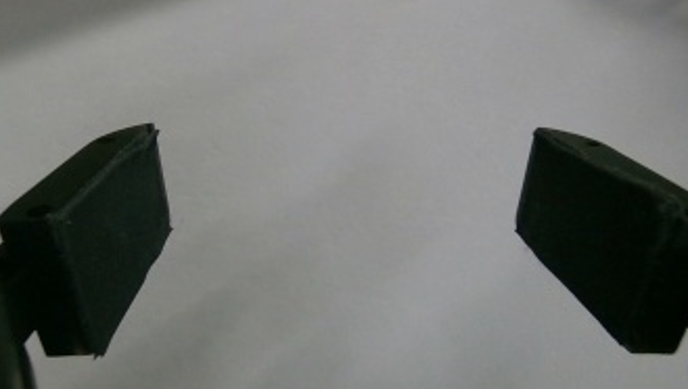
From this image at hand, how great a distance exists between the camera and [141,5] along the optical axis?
0.190m

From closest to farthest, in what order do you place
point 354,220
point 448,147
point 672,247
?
1. point 672,247
2. point 354,220
3. point 448,147

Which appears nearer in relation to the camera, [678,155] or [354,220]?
[354,220]

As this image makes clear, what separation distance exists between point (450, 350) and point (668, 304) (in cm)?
8.9

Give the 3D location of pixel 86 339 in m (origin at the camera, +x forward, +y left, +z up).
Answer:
(0.071, 0.042, -0.024)

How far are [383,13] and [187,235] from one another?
0.458ft

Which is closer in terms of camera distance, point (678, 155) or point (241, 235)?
point (241, 235)

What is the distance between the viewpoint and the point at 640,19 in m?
0.254

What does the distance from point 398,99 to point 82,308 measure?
0.154 meters

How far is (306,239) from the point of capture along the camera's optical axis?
160 mm

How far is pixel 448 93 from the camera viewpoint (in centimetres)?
20.4

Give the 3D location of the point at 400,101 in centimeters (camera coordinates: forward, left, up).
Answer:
(19.6, -2.4, 4.0)

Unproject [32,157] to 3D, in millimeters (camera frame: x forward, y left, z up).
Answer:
(152, 109, 13)

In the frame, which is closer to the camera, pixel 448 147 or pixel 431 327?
pixel 431 327

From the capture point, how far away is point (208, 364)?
0.444 ft

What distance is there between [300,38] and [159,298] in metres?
0.124

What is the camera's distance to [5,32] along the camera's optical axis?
171 millimetres

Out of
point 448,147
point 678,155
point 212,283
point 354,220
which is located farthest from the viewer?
point 678,155

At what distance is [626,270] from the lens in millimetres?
76

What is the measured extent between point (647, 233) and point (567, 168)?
19 mm

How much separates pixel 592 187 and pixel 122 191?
0.084m

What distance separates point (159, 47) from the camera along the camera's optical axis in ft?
0.601

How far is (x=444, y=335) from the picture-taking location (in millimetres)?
156
